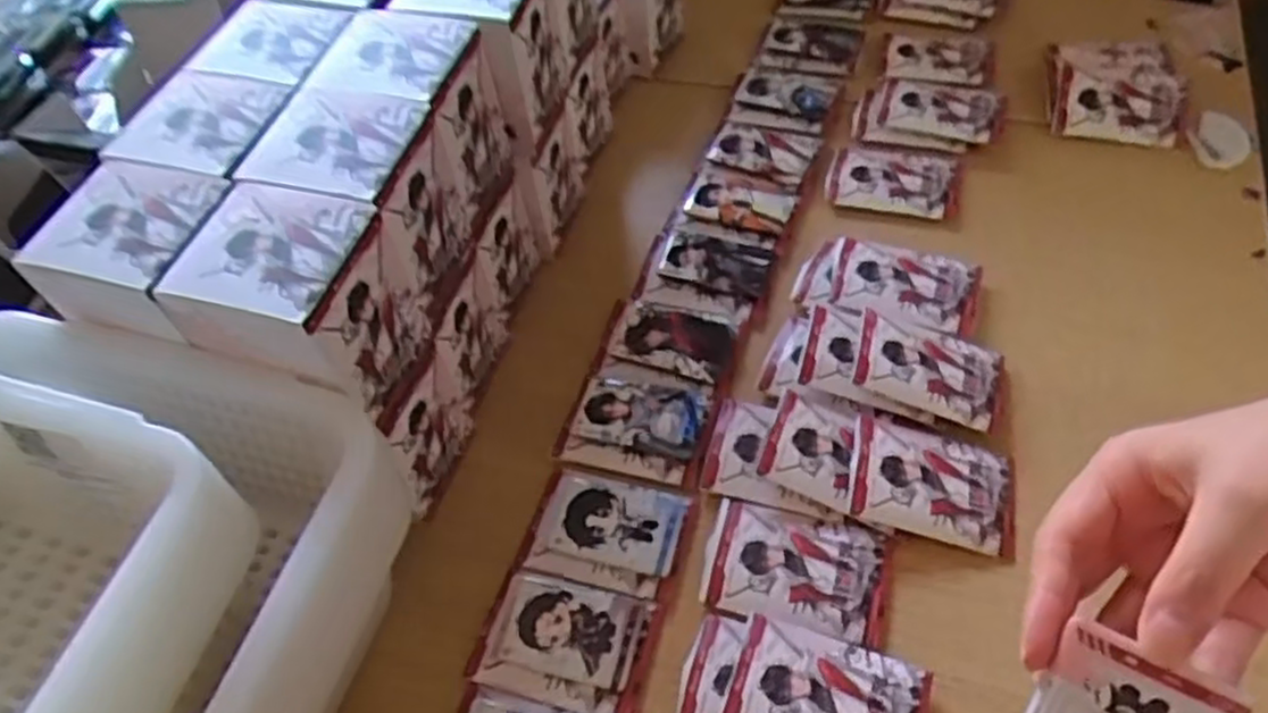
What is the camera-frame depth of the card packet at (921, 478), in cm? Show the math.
Edge pixels: (853, 464), (1012, 510)
Physical size across the line of sight ≈ 10.4 cm
Size in the image = sqrt((1012 - 853)^2 + (510 - 464)^2) = 166 px
Focal length ≈ 860 px
Distance = focal length * physical size / size in the image = 860 * 10.4 / 166 = 53.9 cm
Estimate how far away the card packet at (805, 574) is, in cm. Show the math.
Edge pixels: (704, 548), (887, 592)
Physical size across the line of sight ≈ 11.4 cm
Size in the image = sqrt((887 - 704)^2 + (592 - 548)^2) = 188 px
Distance = focal length * physical size / size in the image = 860 * 11.4 / 188 = 52.1 cm
